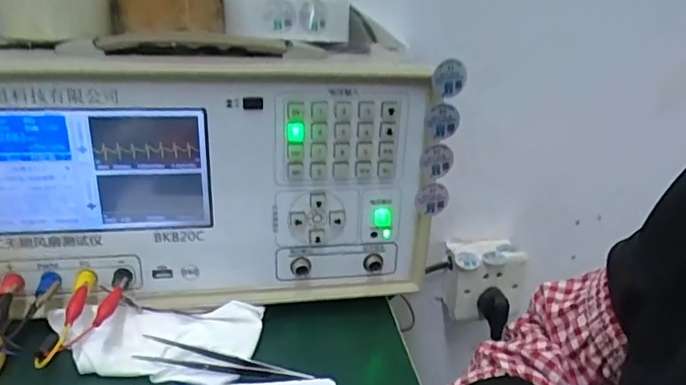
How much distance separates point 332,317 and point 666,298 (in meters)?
0.256

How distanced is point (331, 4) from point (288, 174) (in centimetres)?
15.7

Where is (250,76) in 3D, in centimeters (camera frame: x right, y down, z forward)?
(-6.3, -7.9, 36.7)

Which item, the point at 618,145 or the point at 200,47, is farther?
the point at 618,145

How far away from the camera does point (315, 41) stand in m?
0.444

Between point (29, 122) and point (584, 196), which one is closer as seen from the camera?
point (29, 122)

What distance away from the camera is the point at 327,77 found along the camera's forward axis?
37.3 cm

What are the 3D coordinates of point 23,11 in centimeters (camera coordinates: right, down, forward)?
(-22.7, -12.9, 38.4)

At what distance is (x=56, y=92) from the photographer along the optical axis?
0.345 meters

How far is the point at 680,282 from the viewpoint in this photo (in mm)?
234

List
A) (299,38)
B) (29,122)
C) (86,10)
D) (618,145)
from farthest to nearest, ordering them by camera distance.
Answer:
1. (618,145)
2. (299,38)
3. (86,10)
4. (29,122)

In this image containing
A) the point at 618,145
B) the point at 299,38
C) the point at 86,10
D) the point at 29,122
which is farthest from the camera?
the point at 618,145

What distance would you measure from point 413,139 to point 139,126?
0.631ft

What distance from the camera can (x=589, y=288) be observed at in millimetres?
332

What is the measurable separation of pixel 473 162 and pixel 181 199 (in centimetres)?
33.7

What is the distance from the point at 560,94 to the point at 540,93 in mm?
28

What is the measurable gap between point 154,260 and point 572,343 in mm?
292

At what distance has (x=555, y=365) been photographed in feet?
1.001

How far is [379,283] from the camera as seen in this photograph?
17.45 inches

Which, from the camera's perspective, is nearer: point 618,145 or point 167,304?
point 167,304

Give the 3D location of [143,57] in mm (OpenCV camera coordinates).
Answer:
(-140, -95, 379)

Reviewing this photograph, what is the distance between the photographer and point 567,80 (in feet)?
2.009

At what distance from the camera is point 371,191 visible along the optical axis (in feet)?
1.354
